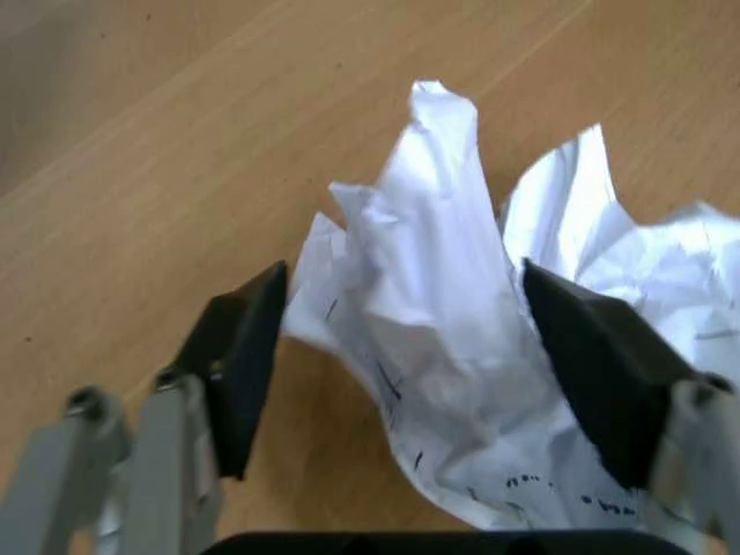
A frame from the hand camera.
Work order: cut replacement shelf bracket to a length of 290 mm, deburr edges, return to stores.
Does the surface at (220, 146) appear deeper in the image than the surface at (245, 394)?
yep
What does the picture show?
A gripper is positioned around crumpled white paper on a wooden surface.
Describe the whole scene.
Crumpled white paper with some dark markings lies on a light brown wooden surface. A gripper with black finger pads and grey linkages reaches in from the bottom of the view, with a finger on either side of part of the paper.
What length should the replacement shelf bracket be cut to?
290 mm
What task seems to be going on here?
Picking up crumpled paper
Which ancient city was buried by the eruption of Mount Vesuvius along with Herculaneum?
Pompeii
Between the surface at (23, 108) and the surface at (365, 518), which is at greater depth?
surface at (23, 108)
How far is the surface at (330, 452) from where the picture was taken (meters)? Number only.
0.144
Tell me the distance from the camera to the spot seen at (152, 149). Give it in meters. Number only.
0.217
